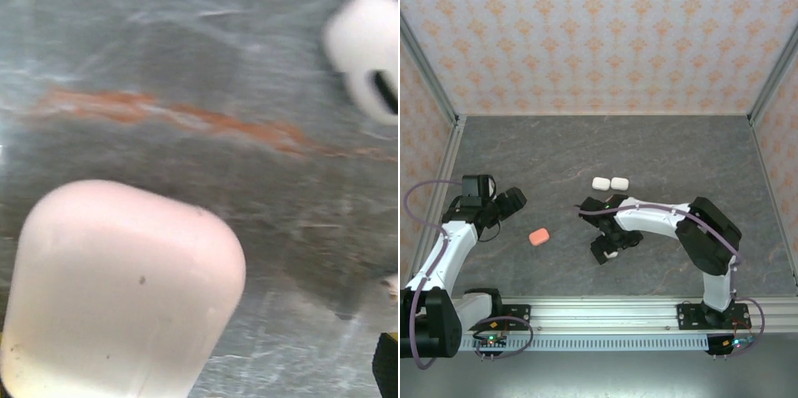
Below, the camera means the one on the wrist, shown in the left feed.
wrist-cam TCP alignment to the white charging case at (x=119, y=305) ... left 0.6 inches, then up 1.1 inches
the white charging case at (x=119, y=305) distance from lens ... 2.6 inches
